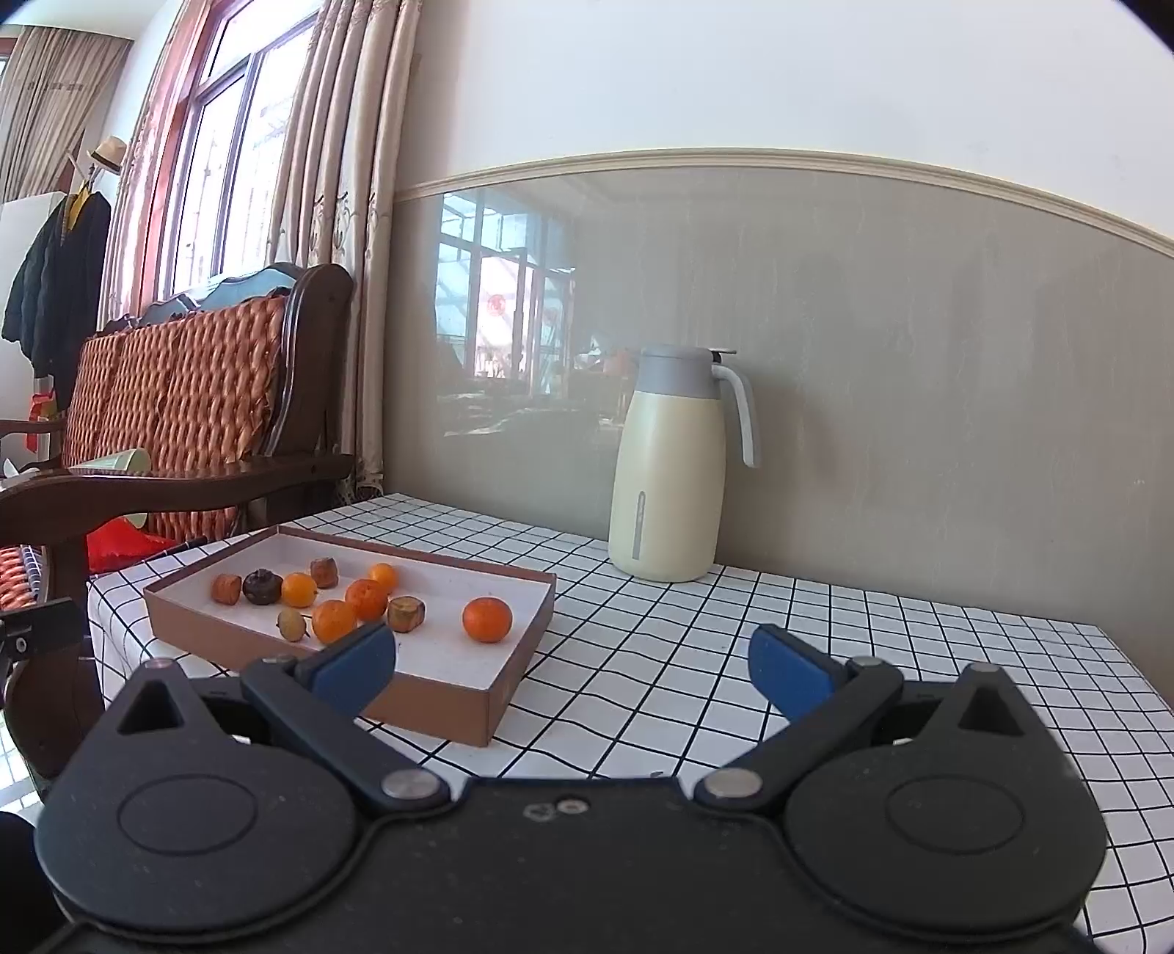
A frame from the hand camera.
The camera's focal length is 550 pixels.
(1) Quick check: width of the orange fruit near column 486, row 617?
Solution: My estimate is 4.2 centimetres.
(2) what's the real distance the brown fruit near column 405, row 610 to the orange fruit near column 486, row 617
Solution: Looks like 7.3 centimetres.
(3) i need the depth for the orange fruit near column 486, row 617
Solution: Estimated at 45.2 centimetres.
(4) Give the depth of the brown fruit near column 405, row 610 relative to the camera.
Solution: 45.5 centimetres.
